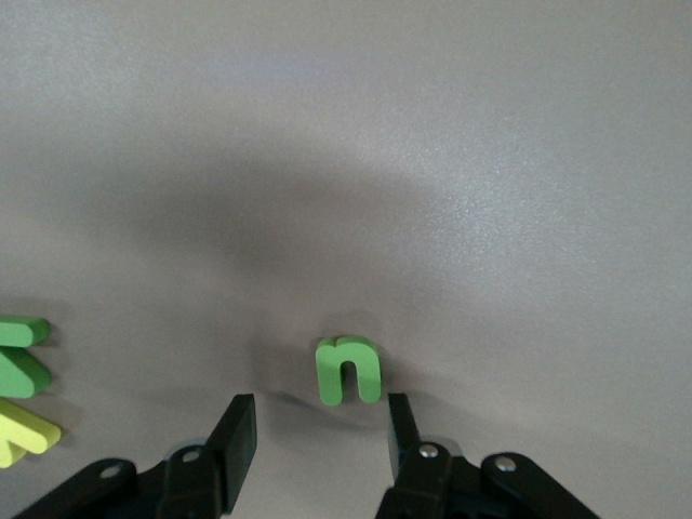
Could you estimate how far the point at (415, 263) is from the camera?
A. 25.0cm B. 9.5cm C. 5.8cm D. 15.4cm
D
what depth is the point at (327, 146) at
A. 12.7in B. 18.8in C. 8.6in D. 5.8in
D
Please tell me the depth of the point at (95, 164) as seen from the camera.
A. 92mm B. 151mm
B
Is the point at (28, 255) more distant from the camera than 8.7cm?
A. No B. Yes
B
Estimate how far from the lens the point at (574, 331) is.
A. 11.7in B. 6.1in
B
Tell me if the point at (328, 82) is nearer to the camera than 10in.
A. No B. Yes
B
